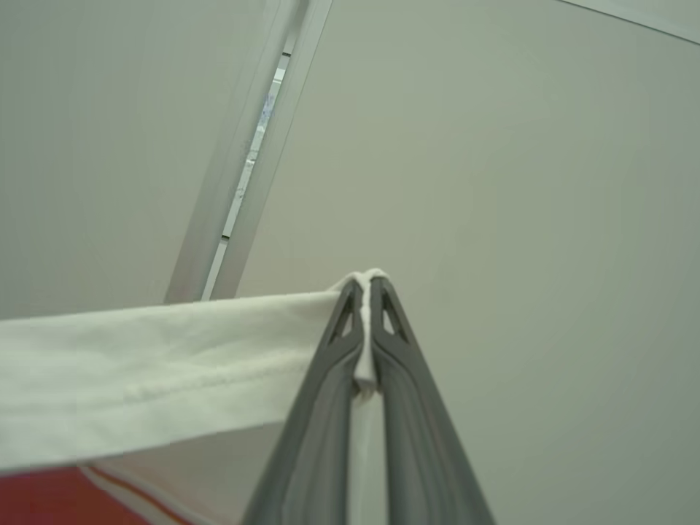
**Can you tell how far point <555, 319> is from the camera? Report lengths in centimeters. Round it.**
~48 centimeters

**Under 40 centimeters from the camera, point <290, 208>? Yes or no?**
No

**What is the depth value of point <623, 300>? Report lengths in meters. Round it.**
~0.48 meters

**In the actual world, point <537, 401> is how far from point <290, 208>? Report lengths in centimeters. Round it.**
~43 centimeters

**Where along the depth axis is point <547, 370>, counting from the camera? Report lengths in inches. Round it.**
~19 inches

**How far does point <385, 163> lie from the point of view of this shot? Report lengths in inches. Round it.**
~20 inches

